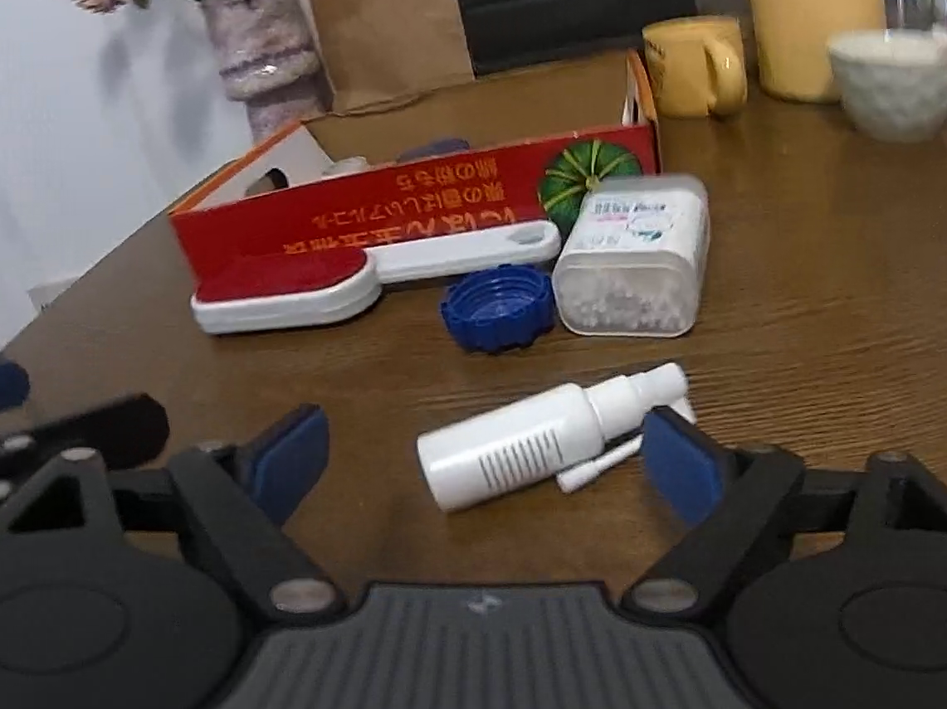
**Question:** To get the yellow mug at column 694, row 58 sliding toward the small white bottle at column 500, row 451, which side of it do I hit, left or right, camera view?
**Answer:** right

**Question:** If a portrait-mode effect kept the foreground crisp and blurred the background, which of the yellow mug at column 694, row 58 or the small white bottle at column 500, row 451 would end up blurrier?
**Answer:** the yellow mug

**Question:** Sorting items by how far they are from the camera, farthest first, does the yellow mug at column 694, row 58 come after the small white bottle at column 500, row 451?
**Answer:** no

**Question:** To drag the small white bottle at column 500, row 451 away from the yellow mug at column 694, row 58, should I pull it leftward in the picture?
**Answer:** yes

